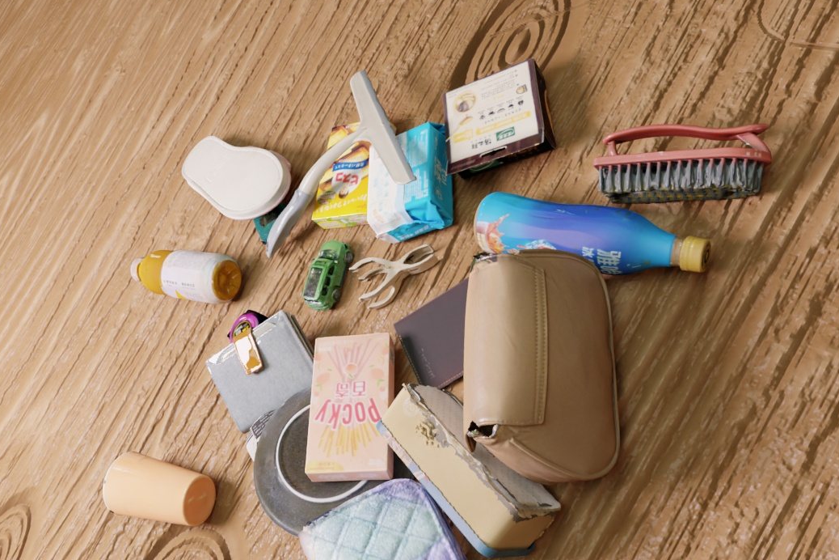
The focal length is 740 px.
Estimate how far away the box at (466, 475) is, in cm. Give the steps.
Edge pixels: (394, 400), (535, 542)
True size: about 18.2 cm
Size in pixels = sqrt((535 - 394)^2 + (542 - 400)^2) = 200 px
Depth = focal length * true size / size in pixels = 740 * 18.2 / 200 = 67.3 cm
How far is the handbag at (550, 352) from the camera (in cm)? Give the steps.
Edge pixels: (531, 249), (546, 484)
True size: about 20.8 cm
Size in pixels = sqrt((546 - 531)^2 + (484 - 249)^2) = 235 px
Depth = focal length * true size / size in pixels = 740 * 20.8 / 235 = 65.5 cm
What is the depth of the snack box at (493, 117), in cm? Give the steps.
Edge pixels: (445, 135), (547, 100)
True size: about 12.1 cm
Size in pixels = sqrt((547 - 445)^2 + (135 - 100)^2) = 108 px
Depth = focal length * true size / size in pixels = 740 * 12.1 / 108 = 82.9 cm
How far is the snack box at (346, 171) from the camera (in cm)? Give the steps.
Edge pixels: (343, 124), (339, 228)
True size: about 13.2 cm
Size in pixels = sqrt((343 - 339)^2 + (228 - 124)^2) = 104 px
Depth = focal length * true size / size in pixels = 740 * 13.2 / 104 = 93.9 cm
